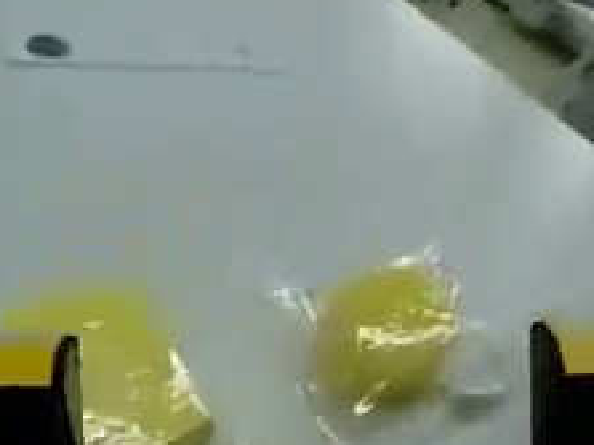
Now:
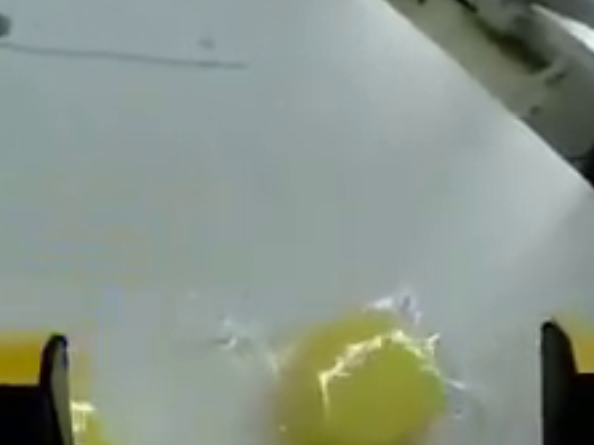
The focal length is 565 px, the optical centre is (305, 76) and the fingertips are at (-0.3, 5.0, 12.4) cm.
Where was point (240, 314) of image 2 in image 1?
[281, 274]
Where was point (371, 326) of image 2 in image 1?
[397, 282]
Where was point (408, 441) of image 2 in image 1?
[432, 378]
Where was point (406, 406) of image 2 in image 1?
[426, 340]
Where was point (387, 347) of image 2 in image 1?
[410, 293]
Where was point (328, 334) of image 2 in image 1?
[359, 289]
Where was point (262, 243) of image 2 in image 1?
[300, 217]
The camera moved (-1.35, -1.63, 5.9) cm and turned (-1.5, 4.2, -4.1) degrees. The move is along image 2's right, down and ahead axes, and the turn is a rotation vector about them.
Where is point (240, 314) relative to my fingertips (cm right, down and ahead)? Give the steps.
In image 1: (281, 274)
Lens distortion: too large to triangulate
Depth ≈ 29.1 cm
Right of the camera ≈ -3.6 cm
Down from the camera ≈ 13.1 cm
From the fingertips = (right, down, depth) - fingertips = (-3.6, 13.1, 29.1) - (-0.3, 5.0, 12.4) = (-3.3, 8.1, 16.7) cm
Would the fingertips close on that exact spot? no
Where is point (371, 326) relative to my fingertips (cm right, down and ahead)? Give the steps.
In image 1: (397, 282)
Lens distortion: too large to triangulate
Depth ≈ 26.8 cm
Right of the camera ≈ 3.4 cm
Down from the camera ≈ 12.8 cm
From the fingertips = (right, down, depth) - fingertips = (3.4, 12.8, 26.8) - (-0.3, 5.0, 12.4) = (3.7, 7.8, 14.4) cm
Would the fingertips close on that exact spot? no
